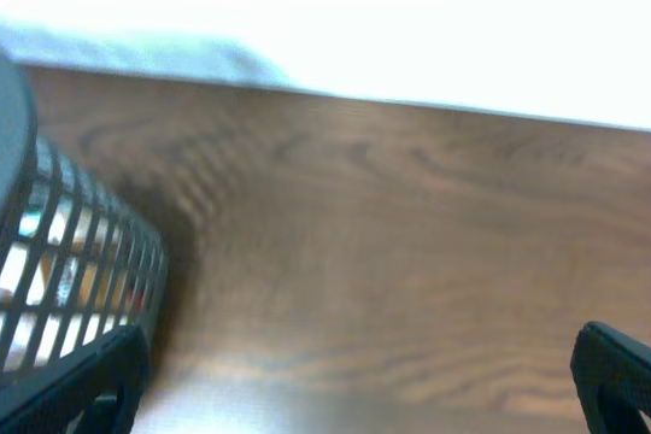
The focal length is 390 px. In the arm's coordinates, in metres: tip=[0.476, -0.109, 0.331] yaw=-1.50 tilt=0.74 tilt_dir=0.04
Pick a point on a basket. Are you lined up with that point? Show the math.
Basket: pixel (72, 253)
Going straight down, the gripper lands at: (355, 346)
Error right in the picture ≈ -0.184 m
Error up in the picture ≈ 0.055 m
Picture right, in the arm's axes = (cos(yaw), sin(yaw)) = (cos(-1.50), sin(-1.50)) = (0.071, -0.997)
Picture up, in the arm's axes = (-sin(yaw), cos(yaw)) = (0.997, 0.071)
Move = error right × picture right + error up × picture up = -0.184 × (0.071, -0.997) + 0.055 × (0.997, 0.071) = (0.042, 0.187) m
Goal = tip + move = (0.476, -0.109) + (0.042, 0.187) = (0.518, 0.078) m
Distance to move = √(0.042² + 0.187²) = 0.192 m
Lined up (within 0.02 m)? 0.192 ≥ 0.02, so no
